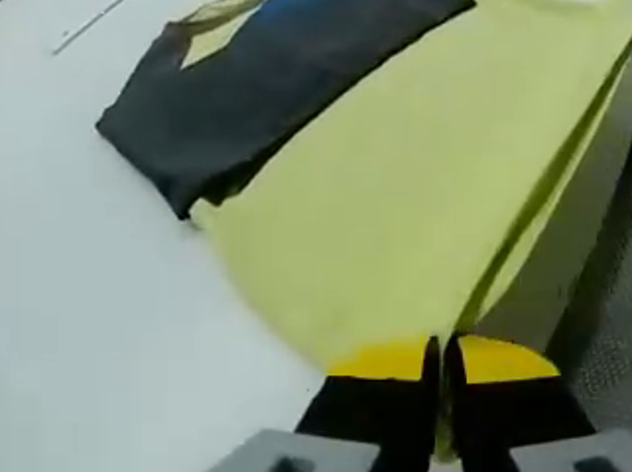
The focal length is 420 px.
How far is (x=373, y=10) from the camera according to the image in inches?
11.87

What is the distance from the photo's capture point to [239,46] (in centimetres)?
31.2

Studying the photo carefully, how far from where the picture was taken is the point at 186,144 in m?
0.271

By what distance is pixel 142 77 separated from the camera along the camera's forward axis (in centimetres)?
32.1

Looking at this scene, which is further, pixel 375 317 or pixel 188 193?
pixel 188 193

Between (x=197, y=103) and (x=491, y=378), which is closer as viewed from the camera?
(x=491, y=378)

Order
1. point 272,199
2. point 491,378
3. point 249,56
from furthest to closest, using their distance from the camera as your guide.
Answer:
point 249,56
point 272,199
point 491,378

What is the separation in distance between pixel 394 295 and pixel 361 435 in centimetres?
12.5

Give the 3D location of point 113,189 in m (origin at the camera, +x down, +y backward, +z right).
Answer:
(-0.026, -0.278, -0.151)

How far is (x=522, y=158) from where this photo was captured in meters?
0.207

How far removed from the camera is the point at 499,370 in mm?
92

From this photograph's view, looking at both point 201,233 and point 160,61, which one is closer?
point 201,233

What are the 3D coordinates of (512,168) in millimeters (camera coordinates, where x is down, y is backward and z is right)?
(-36, -207, 107)

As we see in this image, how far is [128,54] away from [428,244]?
1.125ft

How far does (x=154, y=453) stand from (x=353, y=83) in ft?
0.860

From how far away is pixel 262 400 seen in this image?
0.193 m

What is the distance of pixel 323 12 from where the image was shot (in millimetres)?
312

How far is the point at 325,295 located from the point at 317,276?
0.038ft

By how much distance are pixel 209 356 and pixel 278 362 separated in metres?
0.039

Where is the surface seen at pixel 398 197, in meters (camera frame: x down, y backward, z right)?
(-0.021, -0.222, 0.045)

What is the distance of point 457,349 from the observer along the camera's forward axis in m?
0.108

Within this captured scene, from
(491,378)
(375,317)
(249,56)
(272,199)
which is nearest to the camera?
(491,378)

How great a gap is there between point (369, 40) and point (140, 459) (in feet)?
1.041
